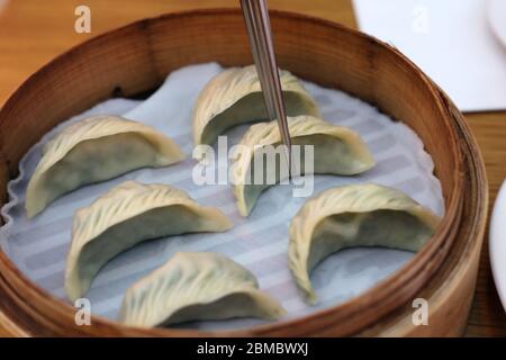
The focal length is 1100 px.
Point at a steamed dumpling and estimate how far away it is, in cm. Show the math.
Pixel: (130, 226)
Edges: (69, 252), (215, 208)
Apparent size = √((215 - 69)² + (252 - 208)²) = 152 px
Physical size ≈ 7.3 cm
Distance from the camera = focal length · physical size / apparent size = 1100 · 7.3 / 152 = 52.8 cm
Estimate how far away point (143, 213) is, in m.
0.521
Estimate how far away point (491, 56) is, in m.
0.642
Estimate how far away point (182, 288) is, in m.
0.484
